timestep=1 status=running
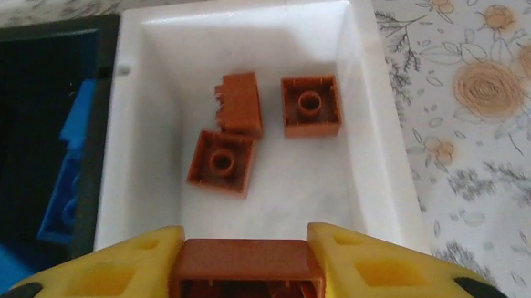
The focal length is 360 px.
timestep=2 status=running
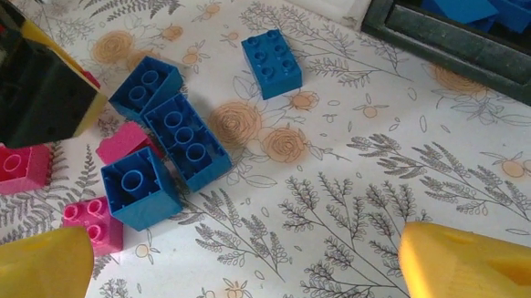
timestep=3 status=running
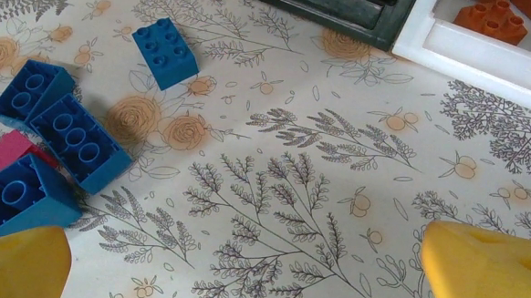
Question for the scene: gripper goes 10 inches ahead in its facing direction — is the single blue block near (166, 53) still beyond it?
No

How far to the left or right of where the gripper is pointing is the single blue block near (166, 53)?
Left by 2.1 inches

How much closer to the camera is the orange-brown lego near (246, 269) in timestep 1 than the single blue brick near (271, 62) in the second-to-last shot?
7.4 inches

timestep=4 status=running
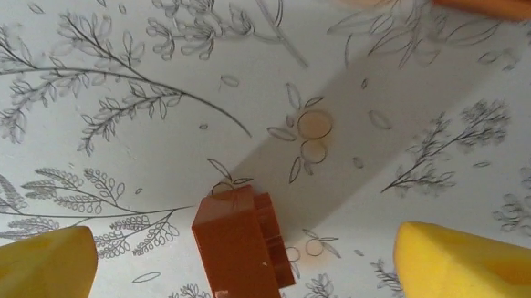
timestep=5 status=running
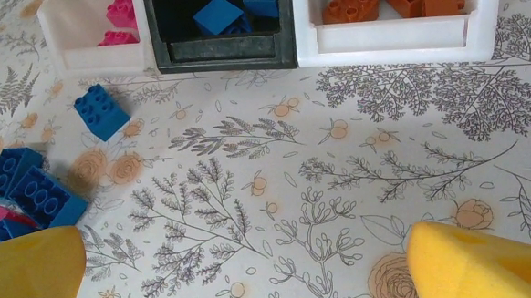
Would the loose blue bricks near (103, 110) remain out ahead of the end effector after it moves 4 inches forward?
Yes

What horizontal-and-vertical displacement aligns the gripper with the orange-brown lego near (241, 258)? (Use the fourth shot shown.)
Left by 0.0 inches; down by 0.4 inches

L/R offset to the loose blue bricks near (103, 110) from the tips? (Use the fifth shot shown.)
Left by 4.8 inches

